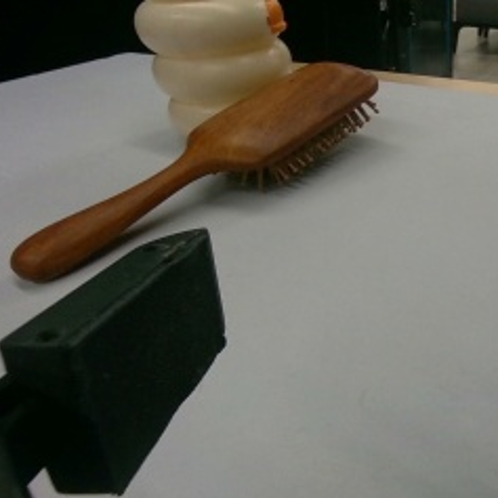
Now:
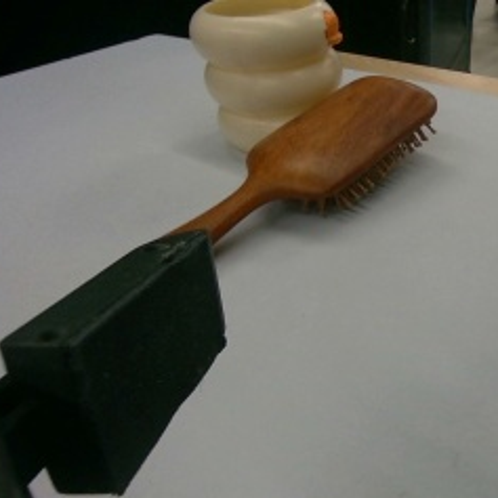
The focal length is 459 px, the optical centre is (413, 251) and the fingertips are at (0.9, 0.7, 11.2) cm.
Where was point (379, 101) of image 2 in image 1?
[319, 81]
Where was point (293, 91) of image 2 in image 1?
[237, 77]
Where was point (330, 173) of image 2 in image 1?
[265, 144]
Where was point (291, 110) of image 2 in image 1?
[236, 96]
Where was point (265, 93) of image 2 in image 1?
[209, 79]
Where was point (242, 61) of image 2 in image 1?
[185, 47]
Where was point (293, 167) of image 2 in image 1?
[227, 140]
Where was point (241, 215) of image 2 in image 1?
[175, 187]
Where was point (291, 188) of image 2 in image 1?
[224, 159]
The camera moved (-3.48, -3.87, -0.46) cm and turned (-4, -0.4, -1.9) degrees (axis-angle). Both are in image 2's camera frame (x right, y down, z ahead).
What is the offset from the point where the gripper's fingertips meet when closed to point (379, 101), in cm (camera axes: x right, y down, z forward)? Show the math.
Match in image 1: (319, 81)
Lens distortion: small
With the camera's turn undone = (319, 81) rotated by (4, 0.4, 1.9) degrees = (326, 41)
Parallax in y = 41 - 101 = -60 px
Pixels from centre = 41 - 251 = -210 px
Depth = (focal length * move down - pixels from centre * move ahead) / parallax = (459 * (-3.87) - (-210) * (-0.46)) / (-60) = (-1776.33 - 96.6) / (-60) = -1872.93 / (-60) = 31.2 cm
Right of the camera = (x - centre x) * depth / focal length = (379 - 413) * 31.2 / 459 = -2.3 cm
Down from the camera = (y - centre y) * depth / focal length = (101 - 251) * 31.2 / 459 = -10.2 cm
Offset = (right, down, depth) - fingertips = (-2.3, -10.2, 31.2) - (0.9, 0.7, 11.2) = (-3.2, -10.9, 20.0) cm
Would the fingertips close on that exact spot? no
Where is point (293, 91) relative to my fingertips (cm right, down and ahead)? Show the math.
Match in image 1: (237, 77)
Lens distortion: small
With the camera's turn undone = (237, 77) rotated by (4, 0.4, 1.9) degrees = (242, 34)
Parallax in y = 34 - 91 = -57 px
Pixels from centre = 34 - 251 = -217 px
Depth = (focal length * move down - pixels from centre * move ahead) / parallax = (459 * (-3.87) - (-217) * (-0.46)) / (-57) = (-1776.33 - 99.82) / (-57) = -1876.15 / (-57) = 32.9 cm
Right of the camera = (x - centre x) * depth / focal length = (293 - 413) * 32.9 / 459 = -8.6 cm
Down from the camera = (y - centre y) * depth / focal length = (91 - 251) * 32.9 / 459 = -11.5 cm
Offset = (right, down, depth) - fingertips = (-8.6, -11.5, 32.9) - (0.9, 0.7, 11.2) = (-9.5, -12.2, 21.7) cm
Would the fingertips close on that exact spot? no
